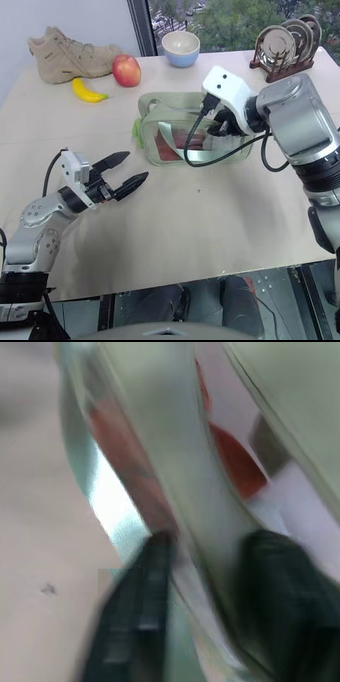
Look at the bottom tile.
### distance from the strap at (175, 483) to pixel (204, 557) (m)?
0.024m

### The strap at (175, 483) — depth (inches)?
3.4in

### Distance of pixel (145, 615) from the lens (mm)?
63mm

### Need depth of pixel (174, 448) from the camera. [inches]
3.5in

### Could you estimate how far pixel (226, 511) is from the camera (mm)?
84mm

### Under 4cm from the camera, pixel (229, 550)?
No

